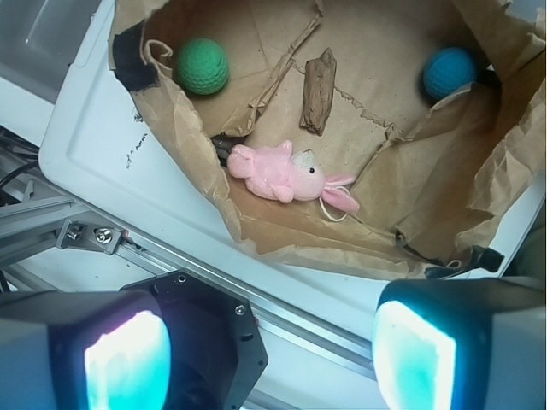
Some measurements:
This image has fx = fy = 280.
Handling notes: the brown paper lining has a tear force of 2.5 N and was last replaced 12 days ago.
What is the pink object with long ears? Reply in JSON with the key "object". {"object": "plush bunny"}
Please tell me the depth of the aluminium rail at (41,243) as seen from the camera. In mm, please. The depth of the aluminium rail at (41,243) is 206 mm.
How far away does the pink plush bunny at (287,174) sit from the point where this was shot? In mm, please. The pink plush bunny at (287,174) appears at a camera distance of 214 mm.
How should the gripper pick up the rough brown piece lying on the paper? Grip it gently across its narrow sides so it doesn't crumble or snag the paper.
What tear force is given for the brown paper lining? 2.5 N
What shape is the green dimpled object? Round, like a sphere
